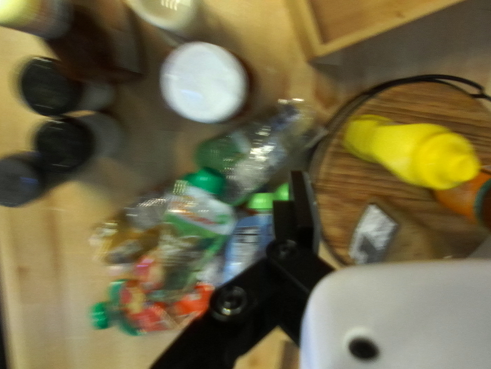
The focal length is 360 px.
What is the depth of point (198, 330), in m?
0.096
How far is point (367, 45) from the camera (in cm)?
38.2
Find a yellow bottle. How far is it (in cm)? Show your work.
Position in the image: (425, 153)
Edge pixels: (405, 181), (418, 123)
Span in the image = sqrt((418 - 405)^2 + (181 - 123)^2) = 59 px
Actual span: about 4.4 cm
Depth = focal length * actual span / span in the image = 360 * 4.4 / 59 = 26.8 cm
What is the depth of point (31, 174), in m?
0.282
